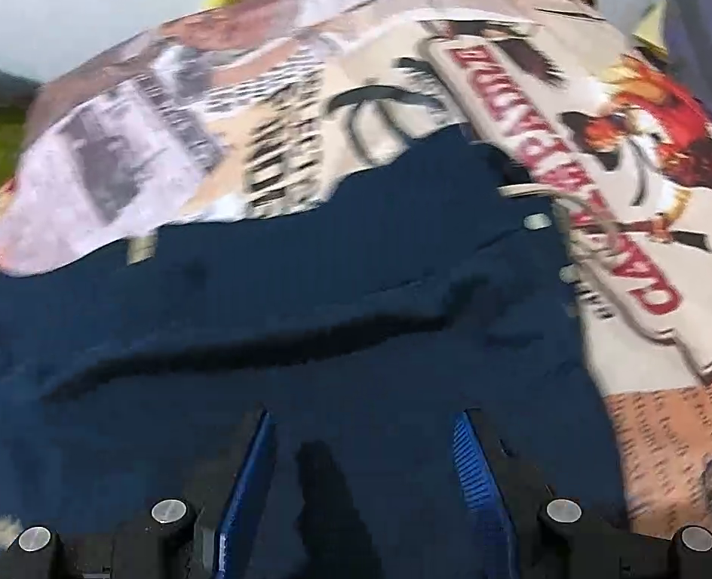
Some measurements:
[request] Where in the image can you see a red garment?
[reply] I can't tell, because I don't see any red garment.
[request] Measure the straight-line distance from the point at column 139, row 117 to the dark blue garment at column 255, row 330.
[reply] ~16 in
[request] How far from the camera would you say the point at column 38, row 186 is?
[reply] About 17 in from the camera.
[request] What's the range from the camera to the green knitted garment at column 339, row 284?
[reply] No green knitted garment in view, so I can't say.
